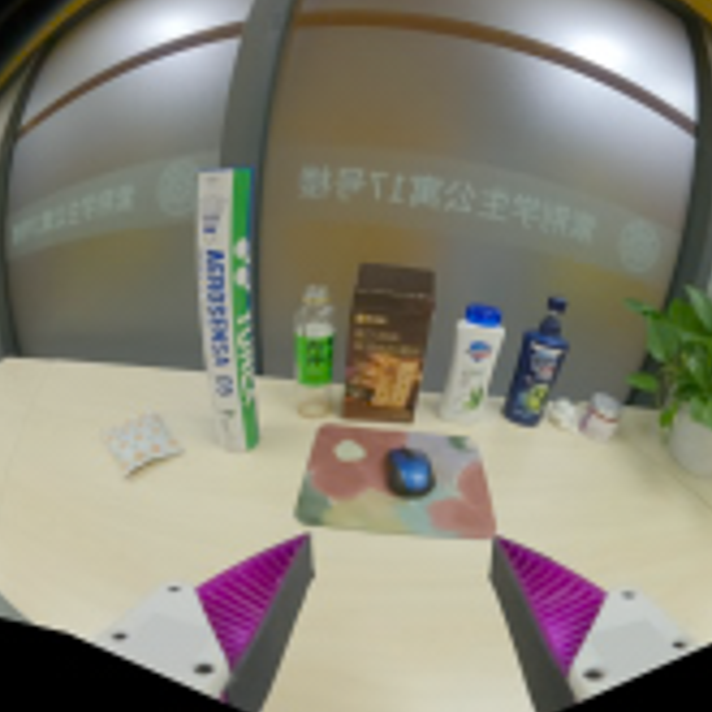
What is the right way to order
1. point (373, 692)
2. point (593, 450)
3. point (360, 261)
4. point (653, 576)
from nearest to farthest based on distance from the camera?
point (373, 692), point (653, 576), point (593, 450), point (360, 261)

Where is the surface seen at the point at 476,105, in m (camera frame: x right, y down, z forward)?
(0.205, -0.482, 0.567)

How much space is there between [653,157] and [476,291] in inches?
21.56

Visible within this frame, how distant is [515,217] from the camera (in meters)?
0.656

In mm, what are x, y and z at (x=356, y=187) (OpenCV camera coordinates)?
(-7, -318, 663)

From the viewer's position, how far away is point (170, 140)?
24.06 inches

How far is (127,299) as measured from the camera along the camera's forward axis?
0.779 metres

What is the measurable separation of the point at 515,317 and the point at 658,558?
21.68 inches

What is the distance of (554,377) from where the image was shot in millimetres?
584

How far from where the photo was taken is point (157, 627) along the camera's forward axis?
69 millimetres

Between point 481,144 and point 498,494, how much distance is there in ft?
2.008

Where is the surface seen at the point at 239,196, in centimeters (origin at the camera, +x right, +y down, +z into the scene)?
(-13.3, -18.0, 38.3)

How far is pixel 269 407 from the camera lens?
646mm

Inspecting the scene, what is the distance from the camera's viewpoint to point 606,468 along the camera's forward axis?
1.732ft

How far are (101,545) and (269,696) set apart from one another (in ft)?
0.922

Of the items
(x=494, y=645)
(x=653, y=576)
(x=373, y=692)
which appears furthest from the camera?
(x=653, y=576)

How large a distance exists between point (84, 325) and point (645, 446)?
1.368 meters

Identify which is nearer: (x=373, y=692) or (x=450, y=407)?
(x=373, y=692)

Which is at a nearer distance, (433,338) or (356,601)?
(356,601)

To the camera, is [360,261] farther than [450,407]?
Yes

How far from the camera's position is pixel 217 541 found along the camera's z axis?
0.387 metres

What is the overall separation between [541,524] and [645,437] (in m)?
0.410

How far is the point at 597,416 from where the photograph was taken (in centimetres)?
58.2
